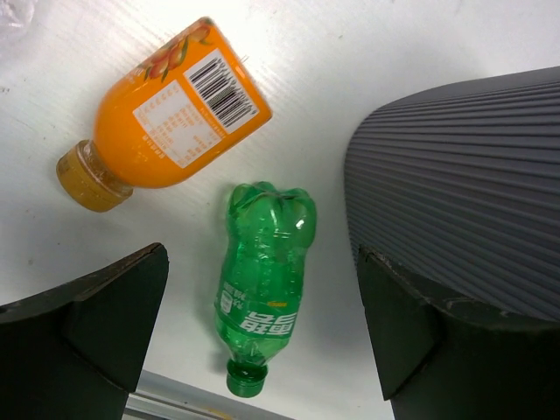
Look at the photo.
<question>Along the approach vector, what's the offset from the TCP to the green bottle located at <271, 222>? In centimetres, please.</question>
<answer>4.9 cm</answer>
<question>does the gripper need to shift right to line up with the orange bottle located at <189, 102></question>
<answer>no</answer>
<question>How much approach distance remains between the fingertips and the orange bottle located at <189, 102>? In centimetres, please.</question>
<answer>6.2 cm</answer>
